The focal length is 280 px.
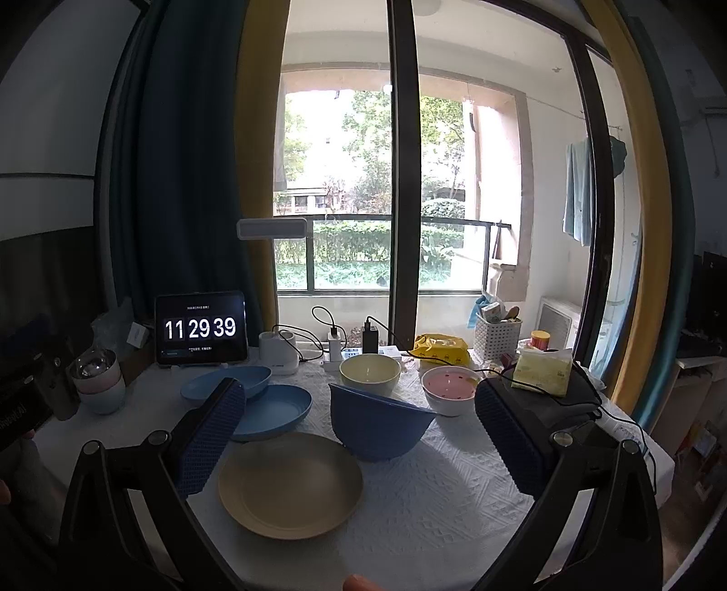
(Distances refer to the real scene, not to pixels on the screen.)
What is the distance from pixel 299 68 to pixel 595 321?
4.709ft

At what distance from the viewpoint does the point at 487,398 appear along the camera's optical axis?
0.309 ft

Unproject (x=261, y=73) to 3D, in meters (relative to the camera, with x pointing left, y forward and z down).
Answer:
(0.238, 0.484, -0.539)

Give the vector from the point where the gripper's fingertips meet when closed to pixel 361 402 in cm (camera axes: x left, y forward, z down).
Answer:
(-0.1, 19.3, 9.0)

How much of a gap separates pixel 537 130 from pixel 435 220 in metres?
1.20

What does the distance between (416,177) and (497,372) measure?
1.761 ft

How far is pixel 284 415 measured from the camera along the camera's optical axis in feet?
1.49

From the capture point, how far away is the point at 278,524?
0.795 feet

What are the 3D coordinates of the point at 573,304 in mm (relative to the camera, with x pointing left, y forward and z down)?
(-1880, 1943, 65)

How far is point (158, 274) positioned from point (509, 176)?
2322mm

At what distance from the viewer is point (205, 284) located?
0.66 meters

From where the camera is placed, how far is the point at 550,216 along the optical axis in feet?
6.29

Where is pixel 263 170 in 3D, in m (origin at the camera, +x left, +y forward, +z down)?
(0.222, 0.572, -0.293)

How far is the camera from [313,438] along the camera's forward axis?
0.39 metres

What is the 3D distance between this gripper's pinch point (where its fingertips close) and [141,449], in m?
0.10

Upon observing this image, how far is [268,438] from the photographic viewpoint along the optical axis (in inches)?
14.36

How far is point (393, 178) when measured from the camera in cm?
73.0

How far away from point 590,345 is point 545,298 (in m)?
1.45

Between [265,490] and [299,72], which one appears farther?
[299,72]

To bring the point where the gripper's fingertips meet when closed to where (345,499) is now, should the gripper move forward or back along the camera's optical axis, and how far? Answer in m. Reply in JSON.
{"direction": "forward", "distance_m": 0.161}

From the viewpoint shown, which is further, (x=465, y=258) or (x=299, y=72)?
(x=465, y=258)

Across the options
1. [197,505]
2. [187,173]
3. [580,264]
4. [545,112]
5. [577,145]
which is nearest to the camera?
[197,505]

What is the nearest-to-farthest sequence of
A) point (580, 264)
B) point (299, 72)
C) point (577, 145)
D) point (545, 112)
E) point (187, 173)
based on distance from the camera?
point (187, 173) < point (299, 72) < point (577, 145) < point (545, 112) < point (580, 264)

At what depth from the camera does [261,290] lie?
0.67m

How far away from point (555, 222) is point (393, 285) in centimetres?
205.9

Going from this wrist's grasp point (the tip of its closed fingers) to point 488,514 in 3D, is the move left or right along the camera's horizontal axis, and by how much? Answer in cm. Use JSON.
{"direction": "right", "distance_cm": 16.1}

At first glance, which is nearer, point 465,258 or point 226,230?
point 226,230
